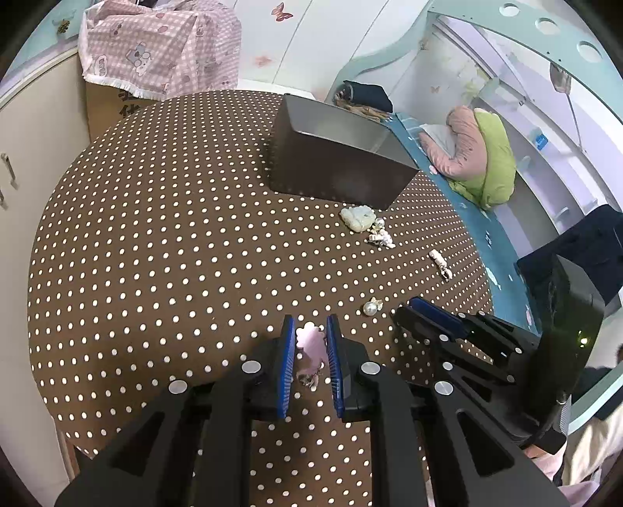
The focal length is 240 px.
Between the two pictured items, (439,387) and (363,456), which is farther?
(363,456)

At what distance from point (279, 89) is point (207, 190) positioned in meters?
1.406

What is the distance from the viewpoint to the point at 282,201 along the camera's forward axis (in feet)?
0.728

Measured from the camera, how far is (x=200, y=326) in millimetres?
138

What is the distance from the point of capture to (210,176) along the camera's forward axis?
20.4 cm

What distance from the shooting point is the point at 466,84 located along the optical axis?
1.241 metres

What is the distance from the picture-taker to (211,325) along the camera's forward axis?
0.141 meters

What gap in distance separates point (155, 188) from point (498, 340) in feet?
1.060

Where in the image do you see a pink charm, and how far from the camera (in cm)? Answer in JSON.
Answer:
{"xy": [310, 345], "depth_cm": 12.4}

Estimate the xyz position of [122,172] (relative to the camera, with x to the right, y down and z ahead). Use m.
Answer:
(-0.183, -0.086, 0.167)

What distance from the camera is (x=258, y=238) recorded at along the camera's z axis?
0.189 m

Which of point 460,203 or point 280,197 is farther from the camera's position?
point 460,203

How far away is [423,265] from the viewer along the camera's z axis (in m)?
0.254

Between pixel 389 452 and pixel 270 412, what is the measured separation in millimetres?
40

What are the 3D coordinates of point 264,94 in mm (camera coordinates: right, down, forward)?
(-87, -298, 350)

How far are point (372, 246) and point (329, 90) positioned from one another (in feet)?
5.228

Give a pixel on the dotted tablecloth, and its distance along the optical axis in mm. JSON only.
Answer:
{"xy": [164, 242], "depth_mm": 156}

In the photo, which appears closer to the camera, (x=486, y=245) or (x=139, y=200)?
(x=139, y=200)

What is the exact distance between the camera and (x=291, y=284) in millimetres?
179
